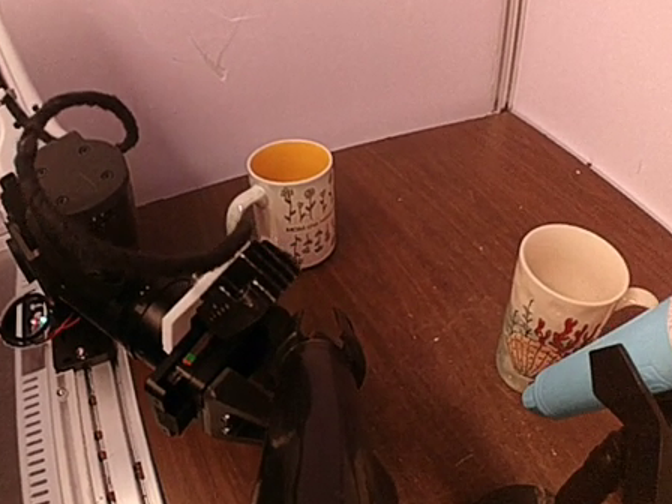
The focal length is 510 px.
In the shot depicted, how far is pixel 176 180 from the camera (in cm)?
73.5

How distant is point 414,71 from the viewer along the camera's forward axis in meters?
0.808

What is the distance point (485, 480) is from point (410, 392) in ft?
0.349

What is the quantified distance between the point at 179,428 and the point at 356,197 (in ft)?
1.481

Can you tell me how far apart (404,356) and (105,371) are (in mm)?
294

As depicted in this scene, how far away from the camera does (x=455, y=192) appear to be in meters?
0.673

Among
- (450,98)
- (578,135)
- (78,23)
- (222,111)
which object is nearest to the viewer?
(78,23)

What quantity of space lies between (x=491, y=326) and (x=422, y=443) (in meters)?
0.153

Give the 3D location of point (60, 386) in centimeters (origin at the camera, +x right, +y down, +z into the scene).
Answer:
(-27.3, 13.1, 44.3)

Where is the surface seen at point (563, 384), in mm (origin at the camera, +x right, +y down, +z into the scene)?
(116, 65, 234)

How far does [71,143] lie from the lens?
0.815ft

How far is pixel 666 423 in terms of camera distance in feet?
0.548

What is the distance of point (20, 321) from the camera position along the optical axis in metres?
0.506

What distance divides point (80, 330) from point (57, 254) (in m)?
0.278

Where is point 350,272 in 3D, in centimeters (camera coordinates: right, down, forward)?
(1.6, 2.2, 56.1)

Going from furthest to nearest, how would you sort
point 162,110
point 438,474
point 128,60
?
1. point 162,110
2. point 128,60
3. point 438,474

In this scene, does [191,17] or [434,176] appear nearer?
[191,17]

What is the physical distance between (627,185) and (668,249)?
15.3 centimetres

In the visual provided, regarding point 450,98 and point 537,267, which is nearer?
point 537,267

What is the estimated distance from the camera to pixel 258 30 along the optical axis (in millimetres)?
657

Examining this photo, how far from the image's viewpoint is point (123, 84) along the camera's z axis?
0.615 meters

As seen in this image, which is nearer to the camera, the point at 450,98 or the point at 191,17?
the point at 191,17

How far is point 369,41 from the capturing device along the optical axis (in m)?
0.740
